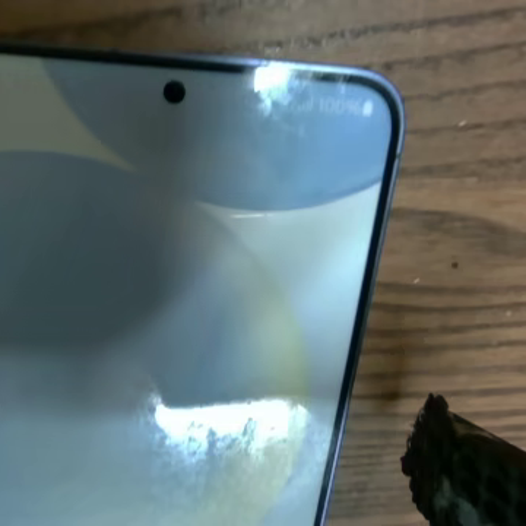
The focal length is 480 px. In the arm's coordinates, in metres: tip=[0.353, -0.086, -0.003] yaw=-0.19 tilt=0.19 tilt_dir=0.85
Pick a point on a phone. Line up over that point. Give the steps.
Phone: pixel (162, 184)
Where the gripper would land: (190, 431)
Error right in the image ≈ -0.005 m
Error up in the image ≈ 0.050 m
Image right, in the arm's axes = (cos(yaw), sin(yaw)) = (cos(-0.19), sin(-0.19)) = (0.982, -0.189)
Image up, in the arm's axes = (-sin(yaw), cos(yaw)) = (0.189, 0.982)
Move = error right × image right + error up × image up = -0.005 × (0.982, -0.189) + 0.050 × (0.189, 0.982) = (0.005, 0.050) m
Target = tip + move = (0.353, -0.086) + (0.005, 0.050) = (0.358, -0.036) m
Length of the move = √(0.005² + 0.050²) = 0.050 m
Lined up already (within 0.02 m)? 0.050 ≥ 0.02, so no
